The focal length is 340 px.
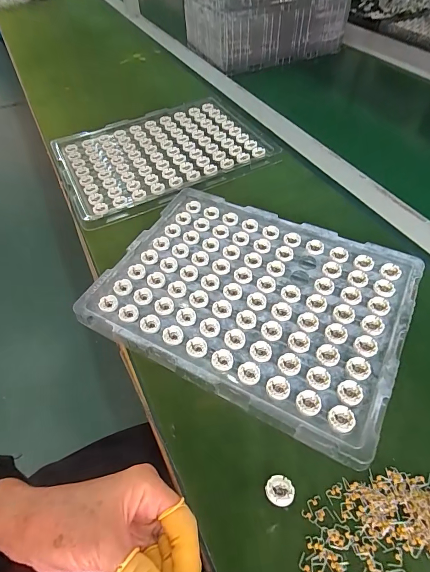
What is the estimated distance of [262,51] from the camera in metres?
0.813

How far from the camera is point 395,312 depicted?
37.2 centimetres

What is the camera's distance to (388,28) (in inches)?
39.45

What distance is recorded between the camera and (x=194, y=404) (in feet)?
1.100

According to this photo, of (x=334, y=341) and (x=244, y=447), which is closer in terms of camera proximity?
(x=244, y=447)

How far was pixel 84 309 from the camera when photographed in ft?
1.293

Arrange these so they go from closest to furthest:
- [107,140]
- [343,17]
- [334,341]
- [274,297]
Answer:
[334,341] < [274,297] < [107,140] < [343,17]

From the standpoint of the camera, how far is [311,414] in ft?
1.030

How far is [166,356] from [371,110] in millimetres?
1018

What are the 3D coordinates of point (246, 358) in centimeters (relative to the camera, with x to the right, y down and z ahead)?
(3.3, 7.7, 35.2)

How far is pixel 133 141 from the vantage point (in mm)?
635

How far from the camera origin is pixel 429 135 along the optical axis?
1.032m

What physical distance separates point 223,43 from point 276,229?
23.24 inches

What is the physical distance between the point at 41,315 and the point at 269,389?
1531 mm

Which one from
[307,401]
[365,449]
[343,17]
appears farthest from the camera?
[343,17]

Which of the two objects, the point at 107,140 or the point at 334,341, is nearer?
the point at 334,341

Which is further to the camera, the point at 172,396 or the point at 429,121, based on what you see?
the point at 429,121

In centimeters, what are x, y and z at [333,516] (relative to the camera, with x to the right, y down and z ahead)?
(9.7, 18.9, 27.4)

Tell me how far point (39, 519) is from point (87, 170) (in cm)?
51.1

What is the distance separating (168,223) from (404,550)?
425mm

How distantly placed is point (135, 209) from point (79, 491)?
1.256 ft

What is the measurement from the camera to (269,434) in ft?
1.033

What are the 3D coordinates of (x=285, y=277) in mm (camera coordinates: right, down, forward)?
(87, -11, 414)
